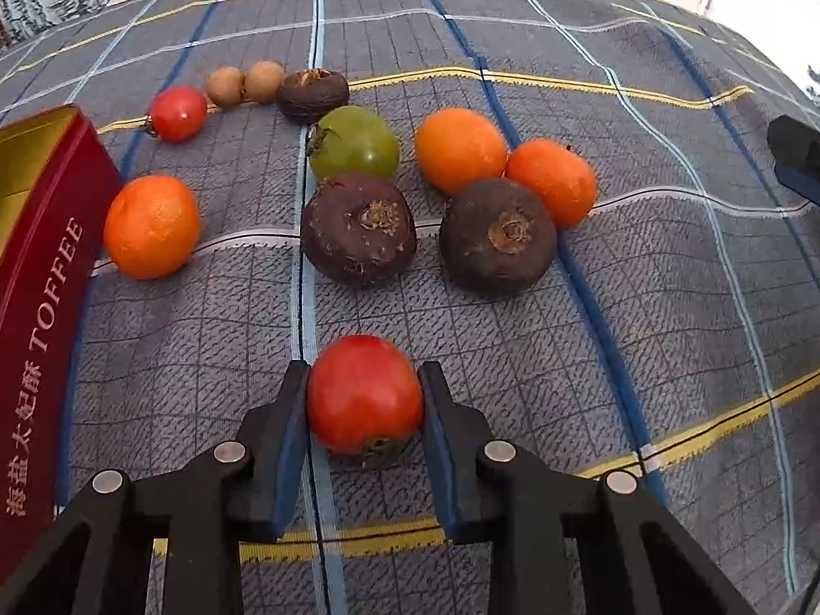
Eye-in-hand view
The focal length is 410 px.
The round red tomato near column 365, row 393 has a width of 29 mm.
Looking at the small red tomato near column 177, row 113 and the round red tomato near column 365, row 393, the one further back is the small red tomato.
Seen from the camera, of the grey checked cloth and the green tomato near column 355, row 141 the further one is the green tomato.
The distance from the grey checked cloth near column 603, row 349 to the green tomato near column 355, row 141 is 120 mm.
